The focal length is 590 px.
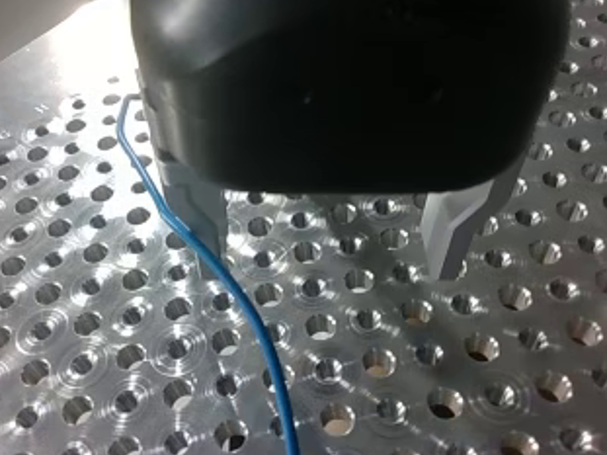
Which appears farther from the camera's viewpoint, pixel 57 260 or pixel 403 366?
pixel 57 260

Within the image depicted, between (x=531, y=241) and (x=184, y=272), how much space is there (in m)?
0.11

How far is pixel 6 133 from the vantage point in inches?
9.72

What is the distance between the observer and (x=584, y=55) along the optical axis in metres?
0.24

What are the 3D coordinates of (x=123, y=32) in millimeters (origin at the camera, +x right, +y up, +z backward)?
(-87, 94, -288)

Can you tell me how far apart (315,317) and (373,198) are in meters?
0.05

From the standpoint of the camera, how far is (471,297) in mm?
176

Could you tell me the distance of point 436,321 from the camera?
172 millimetres

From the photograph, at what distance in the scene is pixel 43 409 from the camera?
16.5 centimetres

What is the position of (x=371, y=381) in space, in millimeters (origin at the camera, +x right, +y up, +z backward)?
(19, -42, -161)

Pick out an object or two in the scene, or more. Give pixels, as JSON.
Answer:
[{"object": "cable", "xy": [239, 291]}]

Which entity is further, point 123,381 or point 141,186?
point 141,186

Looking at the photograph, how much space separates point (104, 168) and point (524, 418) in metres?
0.17

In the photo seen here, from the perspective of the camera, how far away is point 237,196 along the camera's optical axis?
0.21 metres

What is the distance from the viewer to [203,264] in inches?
7.59

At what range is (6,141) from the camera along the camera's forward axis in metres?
0.24

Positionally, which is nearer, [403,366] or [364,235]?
[403,366]

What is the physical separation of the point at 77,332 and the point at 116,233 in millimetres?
40
